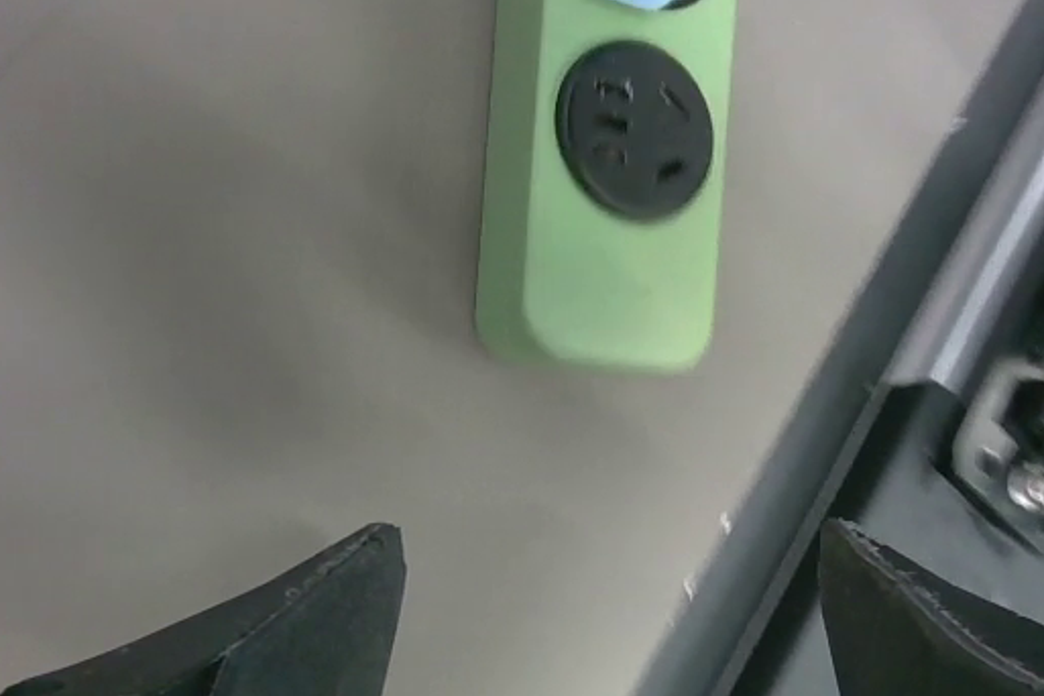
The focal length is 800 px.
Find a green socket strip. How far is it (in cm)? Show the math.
Location: (589, 285)
Endpoints: (591, 365), (616, 4)
Span in the image = √((616 - 591)² + (365 - 4)²) = 362 px
Actual span ≈ 7.6 cm
Distance from the camera = focal length × actual span / span in the image = 800 × 7.6 / 362 = 16.8 cm
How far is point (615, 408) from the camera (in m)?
0.20
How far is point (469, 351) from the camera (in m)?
0.18
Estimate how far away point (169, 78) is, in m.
0.15
